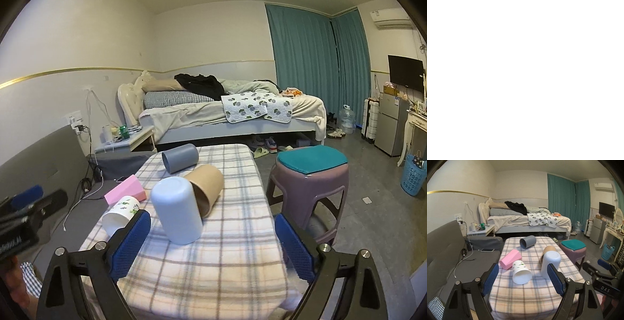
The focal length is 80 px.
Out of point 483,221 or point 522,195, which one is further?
point 522,195

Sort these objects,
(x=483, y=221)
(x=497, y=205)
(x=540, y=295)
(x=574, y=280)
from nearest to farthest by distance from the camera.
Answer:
(x=540, y=295), (x=574, y=280), (x=483, y=221), (x=497, y=205)

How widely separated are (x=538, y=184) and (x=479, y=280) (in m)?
3.460

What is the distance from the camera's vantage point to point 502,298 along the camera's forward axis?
19.9 cm

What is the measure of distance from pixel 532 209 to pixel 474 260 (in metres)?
1.933

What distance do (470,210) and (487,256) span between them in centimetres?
98.4

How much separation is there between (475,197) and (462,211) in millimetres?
563

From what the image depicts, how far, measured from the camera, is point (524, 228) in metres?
1.558

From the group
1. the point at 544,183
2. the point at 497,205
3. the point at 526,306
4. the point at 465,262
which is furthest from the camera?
the point at 544,183

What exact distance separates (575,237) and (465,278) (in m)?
2.701

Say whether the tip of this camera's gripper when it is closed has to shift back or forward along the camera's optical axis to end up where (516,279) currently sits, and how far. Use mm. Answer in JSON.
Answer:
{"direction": "forward", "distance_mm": 122}

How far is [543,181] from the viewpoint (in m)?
2.287

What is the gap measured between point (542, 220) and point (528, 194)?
1.827 metres

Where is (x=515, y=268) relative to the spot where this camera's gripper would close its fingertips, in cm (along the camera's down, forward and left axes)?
(5.4, 13.2, 2.9)

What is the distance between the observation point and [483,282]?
0.066 m

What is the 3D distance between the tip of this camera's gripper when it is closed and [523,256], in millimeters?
296

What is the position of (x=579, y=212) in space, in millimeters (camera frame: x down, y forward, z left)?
(-1509, 2655, -2691)

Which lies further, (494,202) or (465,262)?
(494,202)

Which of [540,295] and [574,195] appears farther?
[574,195]

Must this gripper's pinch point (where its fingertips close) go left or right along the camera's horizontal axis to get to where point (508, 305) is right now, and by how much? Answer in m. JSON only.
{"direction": "left", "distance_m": 0.047}

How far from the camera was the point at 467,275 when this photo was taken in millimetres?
483

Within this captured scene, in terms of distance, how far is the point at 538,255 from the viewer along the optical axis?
1.421 feet

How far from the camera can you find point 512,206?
1.663 meters

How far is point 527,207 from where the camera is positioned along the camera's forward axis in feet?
6.604

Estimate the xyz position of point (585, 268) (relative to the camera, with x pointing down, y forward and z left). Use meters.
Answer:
(0.054, 0.121, -0.142)

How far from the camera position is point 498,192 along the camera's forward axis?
2.422 m

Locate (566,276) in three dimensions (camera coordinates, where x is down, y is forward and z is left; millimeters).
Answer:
(144, 271, -189)
